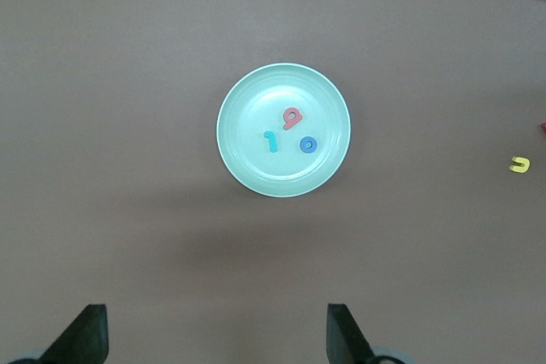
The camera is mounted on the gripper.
Estimate depth: the green plate at (x=253, y=168). 57.2 cm
Looking at this wrist-camera photo, should the end effector go up or down to be pointed right at the green plate at (x=253, y=168)? Up
State whether the green plate at (x=253, y=168) appears left or right of the gripper. Right
